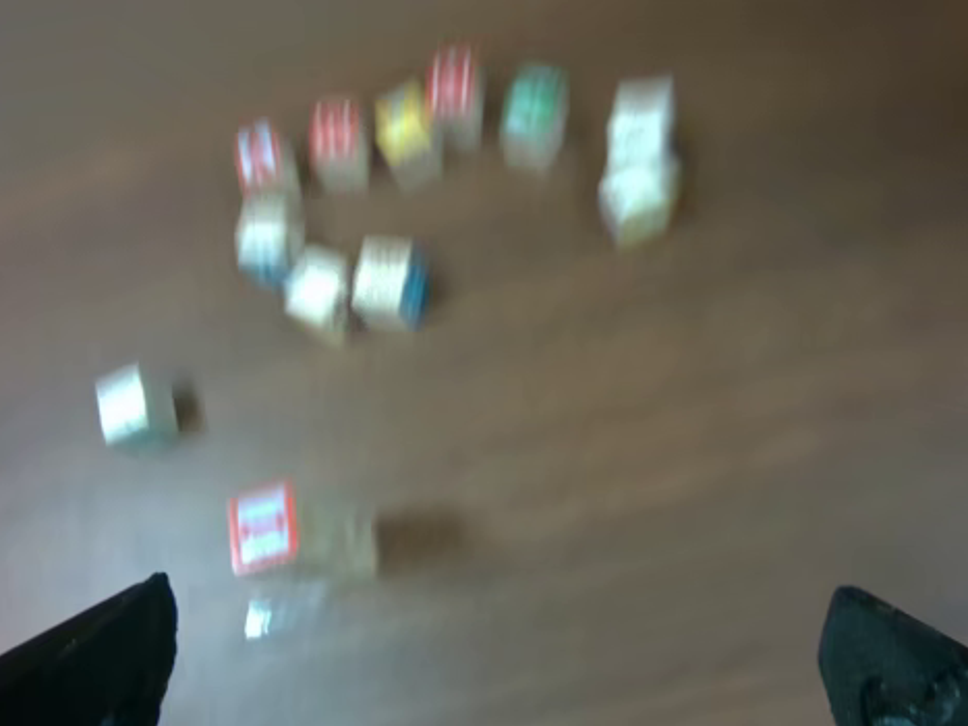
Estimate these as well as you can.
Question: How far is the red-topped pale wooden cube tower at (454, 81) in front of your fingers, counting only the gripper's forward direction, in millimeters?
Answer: Around 389mm

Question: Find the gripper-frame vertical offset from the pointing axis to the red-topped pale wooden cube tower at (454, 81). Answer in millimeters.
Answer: Up 62mm

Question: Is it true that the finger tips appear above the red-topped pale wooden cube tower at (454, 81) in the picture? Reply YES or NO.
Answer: NO

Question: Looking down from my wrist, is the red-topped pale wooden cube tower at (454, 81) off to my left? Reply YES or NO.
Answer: YES

